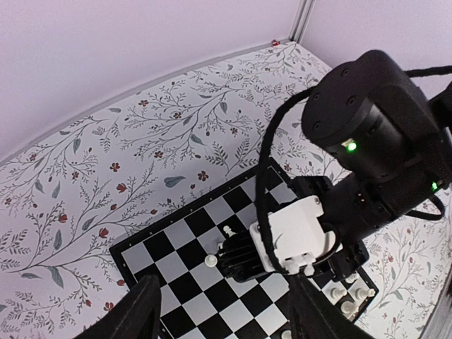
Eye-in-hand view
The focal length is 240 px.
Question: In the direction the fingers point, how far is the white pawn at (361, 293) ahead of the jaws, in centimeters?
Answer: 10.9 cm

Question: Relative to the gripper, is the chessboard at (206, 304) on the left?
Answer: Yes

Question: Should the jaws be shifted right to match up with the white pawn at (361, 293)?
Answer: Yes

Question: In the image, to point at the white pawn at (361, 293), up or down for the end effector?
Answer: Down

Question: Find the depth of the chessboard at (206, 304). Measure in centimeters.
Answer: 25.9 cm

